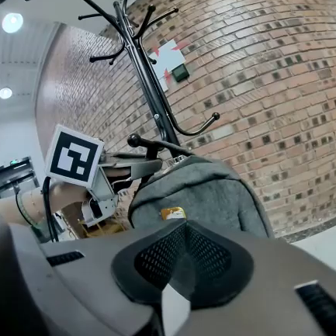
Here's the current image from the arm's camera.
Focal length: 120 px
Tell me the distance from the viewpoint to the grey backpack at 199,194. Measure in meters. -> Somewhere near 0.166 meters.
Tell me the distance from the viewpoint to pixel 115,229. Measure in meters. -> Somewhere near 1.346 meters.
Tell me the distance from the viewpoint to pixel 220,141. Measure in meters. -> Somewhere near 0.616 meters.
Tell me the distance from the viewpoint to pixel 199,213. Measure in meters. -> Somewhere near 0.163 meters.
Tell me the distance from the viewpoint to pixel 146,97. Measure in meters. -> Somewhere near 0.289 meters.
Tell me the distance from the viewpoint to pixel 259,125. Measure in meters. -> Somewhere near 0.481 meters.
